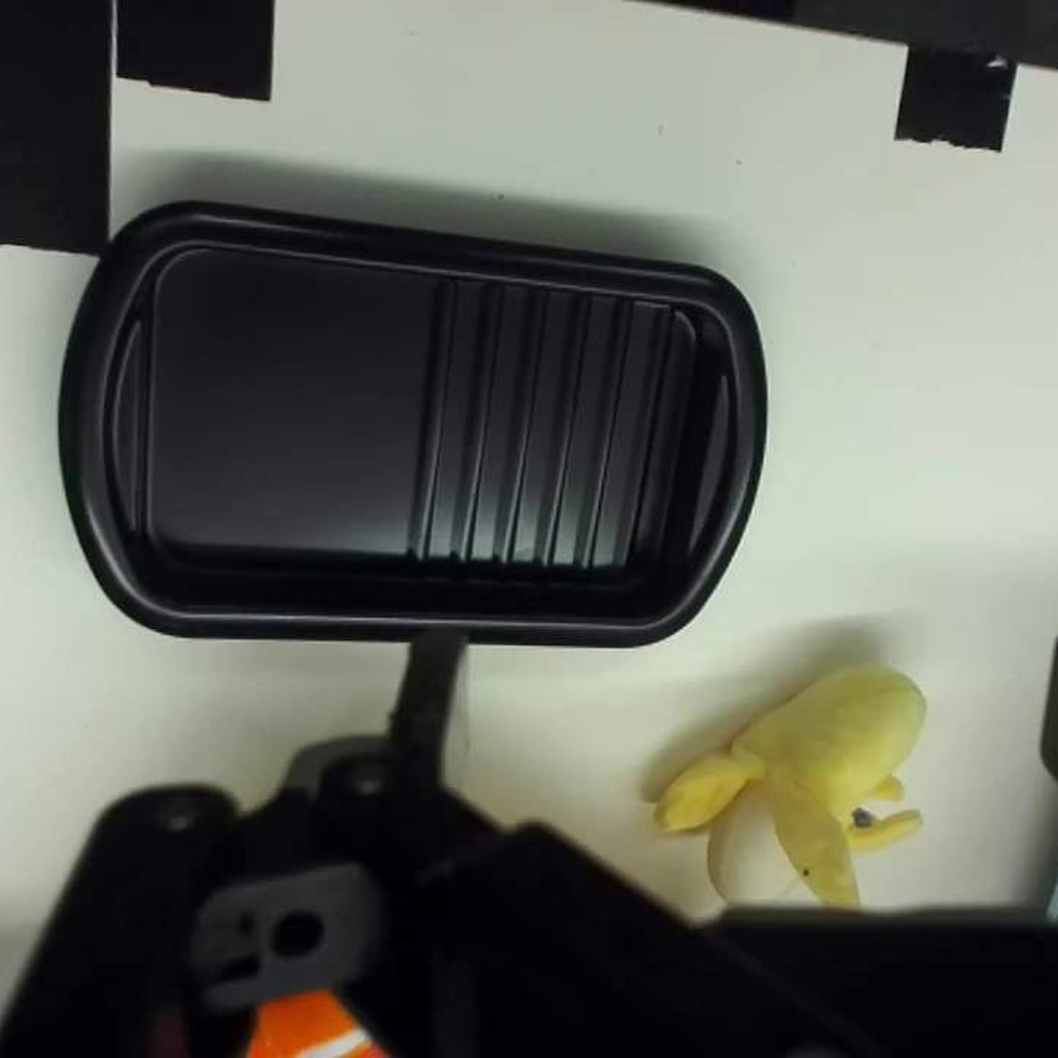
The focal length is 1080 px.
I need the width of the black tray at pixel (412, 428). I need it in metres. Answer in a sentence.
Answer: The estimated width of the black tray at pixel (412, 428) is 0.153 metres.
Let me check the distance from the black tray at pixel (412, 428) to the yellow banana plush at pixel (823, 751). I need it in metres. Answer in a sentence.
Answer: The estimated distance from the yellow banana plush at pixel (823, 751) to the black tray at pixel (412, 428) is 0.220 metres.
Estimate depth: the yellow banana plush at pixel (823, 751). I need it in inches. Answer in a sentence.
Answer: The yellow banana plush at pixel (823, 751) appears at a camera distance of 18.1 inches.
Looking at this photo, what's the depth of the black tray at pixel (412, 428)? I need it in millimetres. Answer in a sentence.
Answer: The distance from the camera to the black tray at pixel (412, 428) is 417 millimetres.
